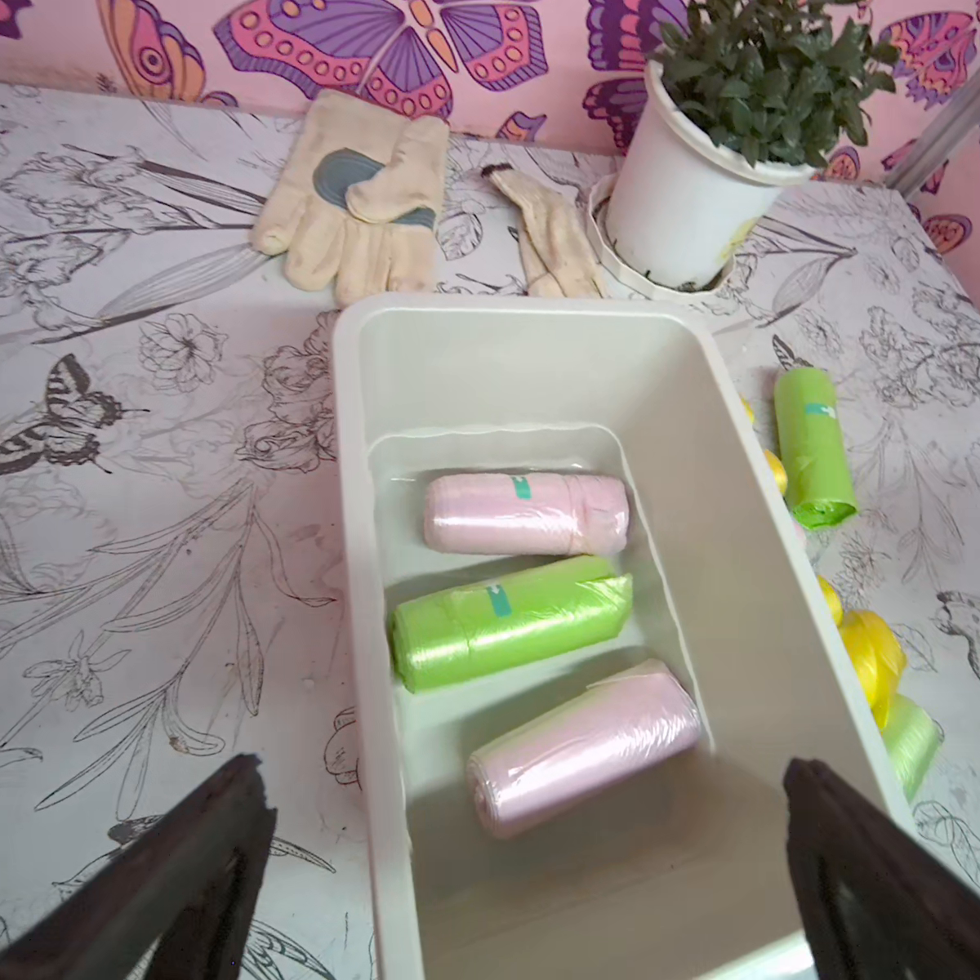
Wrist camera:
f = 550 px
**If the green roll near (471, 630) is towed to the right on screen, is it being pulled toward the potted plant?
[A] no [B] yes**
B

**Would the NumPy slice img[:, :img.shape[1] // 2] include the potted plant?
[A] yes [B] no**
B

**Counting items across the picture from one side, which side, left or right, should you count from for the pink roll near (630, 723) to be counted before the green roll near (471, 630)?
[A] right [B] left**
A

